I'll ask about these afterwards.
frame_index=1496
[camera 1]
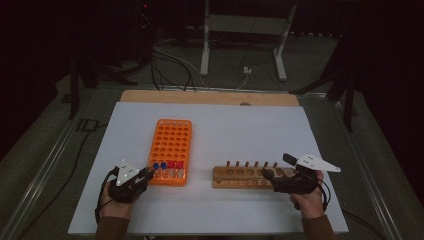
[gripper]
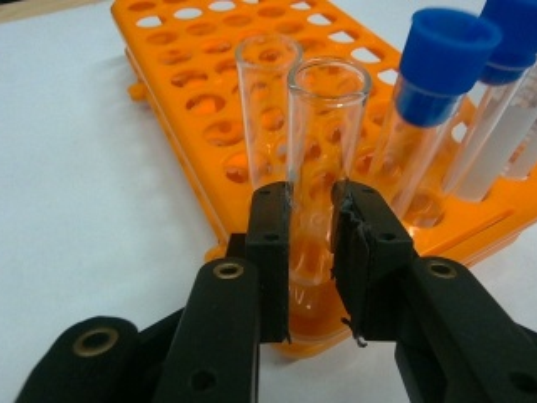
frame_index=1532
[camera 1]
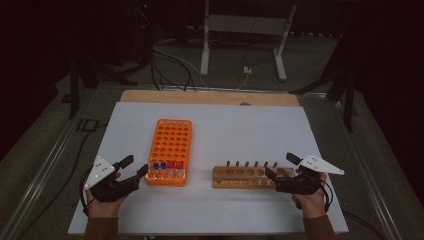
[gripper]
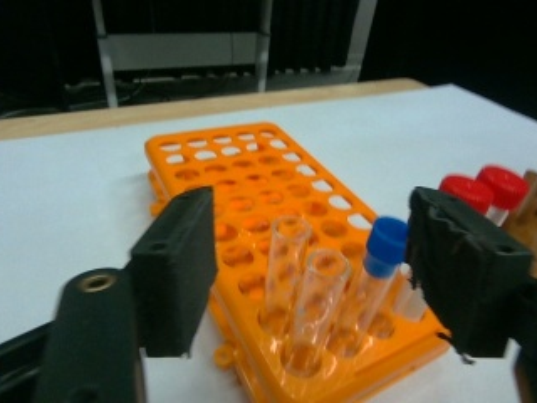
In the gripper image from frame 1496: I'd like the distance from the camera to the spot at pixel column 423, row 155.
8.5cm
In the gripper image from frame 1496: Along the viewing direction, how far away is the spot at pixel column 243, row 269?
7.1cm
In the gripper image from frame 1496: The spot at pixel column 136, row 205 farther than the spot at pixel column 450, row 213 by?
6.8cm
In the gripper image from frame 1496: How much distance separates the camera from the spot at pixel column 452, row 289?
6.4cm
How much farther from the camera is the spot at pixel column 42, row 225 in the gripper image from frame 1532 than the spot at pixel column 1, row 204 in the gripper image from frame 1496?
8.3cm
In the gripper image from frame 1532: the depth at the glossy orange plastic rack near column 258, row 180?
27.3cm
